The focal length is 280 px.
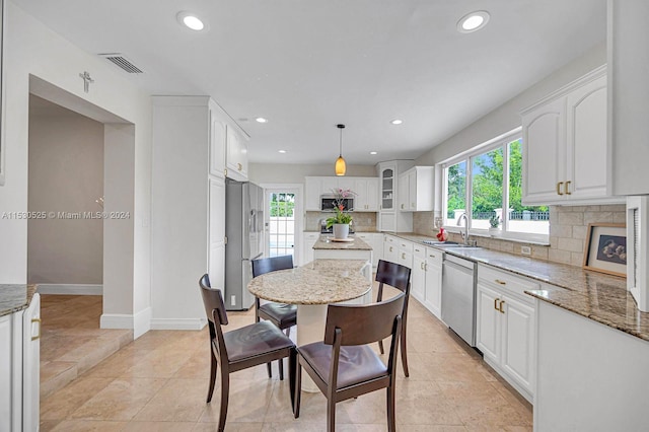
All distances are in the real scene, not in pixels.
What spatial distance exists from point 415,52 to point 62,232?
15.8 ft

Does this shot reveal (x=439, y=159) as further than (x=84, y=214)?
Yes

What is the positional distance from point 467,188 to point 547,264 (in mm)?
1919

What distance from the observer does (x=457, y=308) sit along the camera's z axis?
9.18 feet

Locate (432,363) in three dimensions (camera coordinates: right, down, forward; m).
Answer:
(0.94, 1.28, 2.47)

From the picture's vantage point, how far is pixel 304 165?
264 inches

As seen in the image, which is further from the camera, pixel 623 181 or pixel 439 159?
pixel 439 159

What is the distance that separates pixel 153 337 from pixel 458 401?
9.29ft

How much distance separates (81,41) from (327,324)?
104 inches

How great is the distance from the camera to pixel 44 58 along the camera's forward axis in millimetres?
1932

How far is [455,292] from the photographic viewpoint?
9.28 feet

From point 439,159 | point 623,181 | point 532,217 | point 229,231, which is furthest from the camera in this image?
point 439,159

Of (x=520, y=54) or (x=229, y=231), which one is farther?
(x=229, y=231)

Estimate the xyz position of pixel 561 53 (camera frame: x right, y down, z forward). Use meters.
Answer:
(1.74, -1.19, 2.09)

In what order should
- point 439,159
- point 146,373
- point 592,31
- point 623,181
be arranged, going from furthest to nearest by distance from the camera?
point 439,159, point 146,373, point 592,31, point 623,181

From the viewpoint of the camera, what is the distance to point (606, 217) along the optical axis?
6.58ft

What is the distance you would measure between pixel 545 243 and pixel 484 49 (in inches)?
68.1

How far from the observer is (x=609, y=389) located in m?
0.98

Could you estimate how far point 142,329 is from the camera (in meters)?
2.95

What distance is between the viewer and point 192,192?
3.07 metres

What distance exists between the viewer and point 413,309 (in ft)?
12.8

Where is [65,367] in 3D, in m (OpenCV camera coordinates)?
(-1.91, 1.12, 2.11)

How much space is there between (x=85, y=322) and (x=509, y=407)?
3824mm
